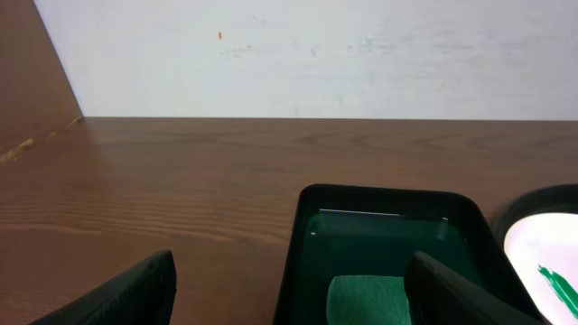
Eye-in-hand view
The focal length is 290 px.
What depth would a depth sensor at the camera report for the green sponge at (366, 297)? Answer in millimetres. No need to be exact.
=> Around 227 mm.
Exercise: find the lateral displacement from the fingertips to the green sponge at (366, 297). Answer in millimetres. No need to be exact.
=> Right by 59 mm.
Robot, how far up or down in your own frame do you need to shift to line up with the green sponge at (366, 297)? Answer in millimetres. No need to be exact.
=> Down by 121 mm.
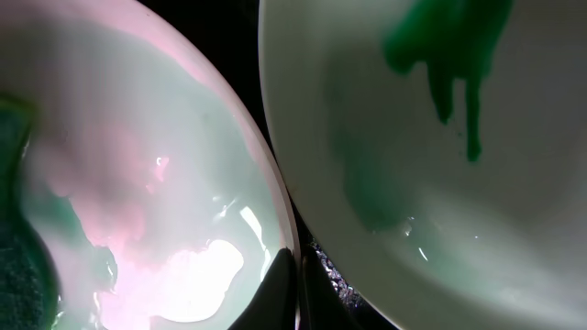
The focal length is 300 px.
What depth would a depth sensor at the camera report for the white plate at (447, 225)? Answer in millimetres. No need to be exact.
=> Around 93 mm.
Exercise: find the lateral displacement from the fingertips to the white plate at (447, 225). Answer in millimetres. No need to be exact.
=> Right by 49 mm.
Robot, how far up or down in your own frame do you need to shift to line up with the white plate at (447, 225)? Answer in millimetres. No need to be exact.
=> Up by 15 mm.
